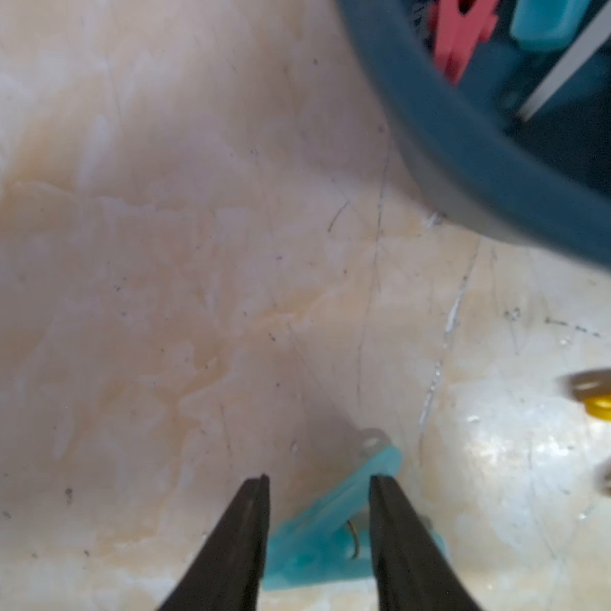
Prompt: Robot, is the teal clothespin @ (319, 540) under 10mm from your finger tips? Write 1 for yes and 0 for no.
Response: 0

